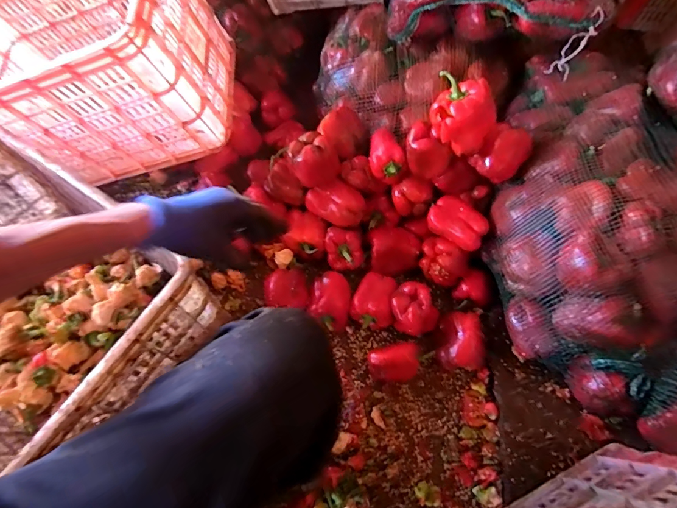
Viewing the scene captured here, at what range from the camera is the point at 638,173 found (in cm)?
65.2

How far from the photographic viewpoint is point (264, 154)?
3.221 ft

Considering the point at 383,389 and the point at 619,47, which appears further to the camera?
the point at 619,47

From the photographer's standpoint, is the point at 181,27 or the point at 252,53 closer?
the point at 181,27

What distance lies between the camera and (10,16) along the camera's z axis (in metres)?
0.891

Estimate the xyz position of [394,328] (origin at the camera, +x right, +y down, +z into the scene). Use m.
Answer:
(0.116, 0.155, 0.815)

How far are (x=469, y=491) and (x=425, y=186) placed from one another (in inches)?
22.30

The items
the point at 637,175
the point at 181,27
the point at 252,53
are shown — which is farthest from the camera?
the point at 252,53

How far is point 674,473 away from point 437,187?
55.5 cm

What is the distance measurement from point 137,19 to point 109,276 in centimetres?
43.8

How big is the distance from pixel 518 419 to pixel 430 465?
17.7cm

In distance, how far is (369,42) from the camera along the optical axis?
3.087 ft

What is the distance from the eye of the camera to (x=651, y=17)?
1116 millimetres

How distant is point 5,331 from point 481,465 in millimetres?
826

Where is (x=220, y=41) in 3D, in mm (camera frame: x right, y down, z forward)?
(-270, -484, 891)

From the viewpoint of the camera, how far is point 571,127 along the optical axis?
727 millimetres

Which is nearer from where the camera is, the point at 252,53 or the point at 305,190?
the point at 305,190

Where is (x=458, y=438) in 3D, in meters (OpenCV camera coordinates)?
(0.220, 0.339, 0.719)

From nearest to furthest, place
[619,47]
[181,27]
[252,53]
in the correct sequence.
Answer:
1. [181,27]
2. [252,53]
3. [619,47]

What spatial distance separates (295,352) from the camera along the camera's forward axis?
317 millimetres

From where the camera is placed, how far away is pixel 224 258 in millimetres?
449

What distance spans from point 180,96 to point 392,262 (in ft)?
1.694

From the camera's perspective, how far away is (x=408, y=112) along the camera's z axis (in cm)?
84.9
